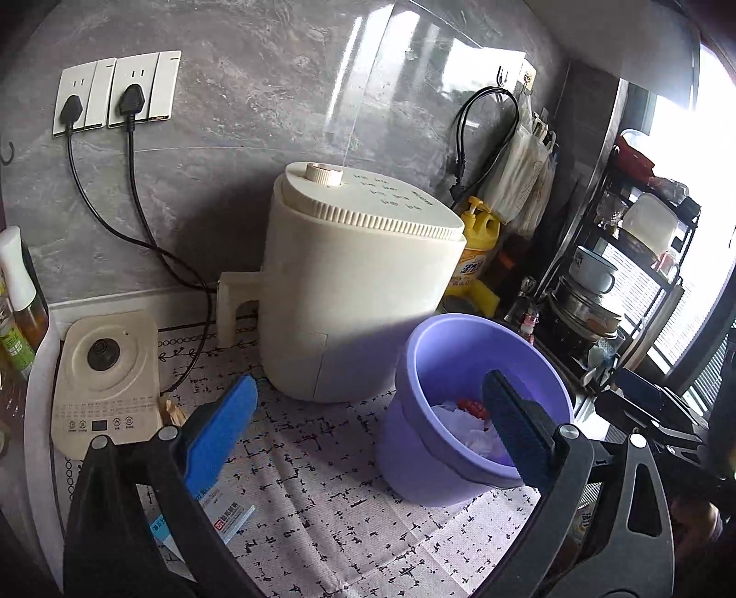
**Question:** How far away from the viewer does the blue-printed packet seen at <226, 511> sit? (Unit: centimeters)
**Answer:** The blue-printed packet seen at <226, 511> sits about 18.4 centimeters away.

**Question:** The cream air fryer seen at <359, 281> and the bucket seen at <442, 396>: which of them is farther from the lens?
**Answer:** The bucket, by depth.

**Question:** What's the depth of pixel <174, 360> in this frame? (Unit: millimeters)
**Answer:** I'd say 323 millimeters.

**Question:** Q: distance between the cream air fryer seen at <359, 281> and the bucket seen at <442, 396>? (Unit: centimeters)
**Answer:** About 20.9 centimeters, straight-line.

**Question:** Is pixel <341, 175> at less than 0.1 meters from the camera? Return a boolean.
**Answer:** false

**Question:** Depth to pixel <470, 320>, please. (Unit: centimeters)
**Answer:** About 30.4 centimeters.

